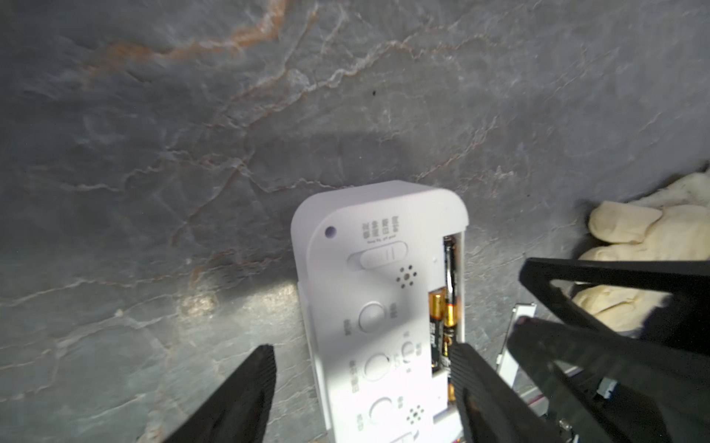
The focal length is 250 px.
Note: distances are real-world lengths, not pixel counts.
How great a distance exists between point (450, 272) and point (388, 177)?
6.1 cm

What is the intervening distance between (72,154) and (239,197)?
0.193 feet

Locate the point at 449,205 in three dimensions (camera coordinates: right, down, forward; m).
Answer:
(0.040, -0.005, 0.108)

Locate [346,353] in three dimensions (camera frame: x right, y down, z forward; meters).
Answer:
(-0.004, 0.050, 0.098)

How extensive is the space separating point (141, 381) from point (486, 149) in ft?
0.75

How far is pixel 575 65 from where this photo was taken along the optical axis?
0.19 meters

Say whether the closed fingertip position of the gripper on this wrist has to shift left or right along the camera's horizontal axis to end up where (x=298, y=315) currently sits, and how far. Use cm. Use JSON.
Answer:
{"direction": "left", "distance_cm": 3.3}

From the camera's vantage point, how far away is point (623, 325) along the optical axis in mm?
262

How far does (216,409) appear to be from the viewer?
0.207 feet

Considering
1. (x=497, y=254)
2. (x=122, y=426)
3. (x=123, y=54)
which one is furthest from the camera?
(x=497, y=254)

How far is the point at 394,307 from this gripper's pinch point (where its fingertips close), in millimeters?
24

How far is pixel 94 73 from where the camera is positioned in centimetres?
9.3

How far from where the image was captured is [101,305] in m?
0.11

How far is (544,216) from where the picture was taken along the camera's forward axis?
20.5cm

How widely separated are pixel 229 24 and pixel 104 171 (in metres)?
0.08

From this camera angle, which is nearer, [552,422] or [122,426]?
[122,426]

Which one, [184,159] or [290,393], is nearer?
[184,159]

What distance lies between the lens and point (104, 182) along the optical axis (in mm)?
99

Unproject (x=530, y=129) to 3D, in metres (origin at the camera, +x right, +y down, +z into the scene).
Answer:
(0.126, -0.061, 0.182)

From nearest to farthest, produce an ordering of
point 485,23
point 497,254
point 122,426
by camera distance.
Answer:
point 122,426
point 485,23
point 497,254

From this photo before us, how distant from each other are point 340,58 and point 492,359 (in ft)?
0.79

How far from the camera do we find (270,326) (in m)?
0.14

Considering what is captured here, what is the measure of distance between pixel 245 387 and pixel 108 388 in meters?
0.09

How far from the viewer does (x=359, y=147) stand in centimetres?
13.6

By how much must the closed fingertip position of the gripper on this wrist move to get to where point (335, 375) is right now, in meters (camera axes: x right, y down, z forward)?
(-0.009, 0.008, 0.003)

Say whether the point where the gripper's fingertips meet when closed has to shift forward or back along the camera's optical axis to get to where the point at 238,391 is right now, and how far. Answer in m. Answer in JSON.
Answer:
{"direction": "back", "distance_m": 0.026}

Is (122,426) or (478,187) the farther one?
(478,187)
